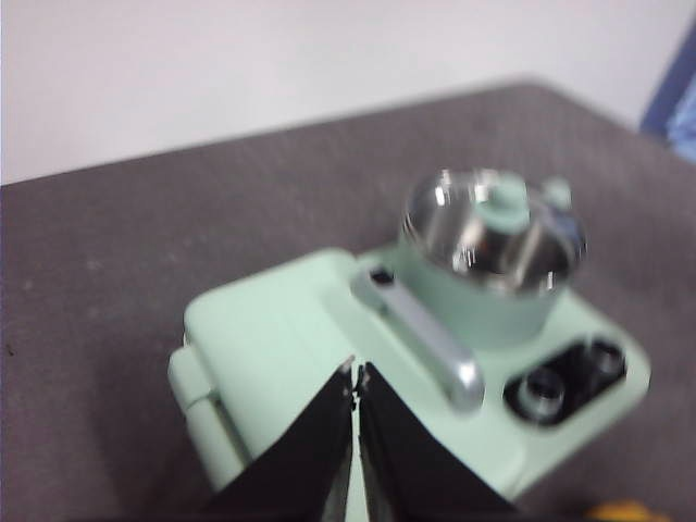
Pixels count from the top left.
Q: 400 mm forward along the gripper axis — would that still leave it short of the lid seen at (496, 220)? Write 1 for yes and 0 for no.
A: 0
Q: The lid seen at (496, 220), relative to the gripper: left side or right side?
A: right
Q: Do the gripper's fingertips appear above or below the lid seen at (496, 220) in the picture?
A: below
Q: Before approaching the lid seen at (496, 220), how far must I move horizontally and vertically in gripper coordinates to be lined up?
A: 118 mm right, 43 mm down
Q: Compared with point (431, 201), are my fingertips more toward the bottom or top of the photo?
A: bottom
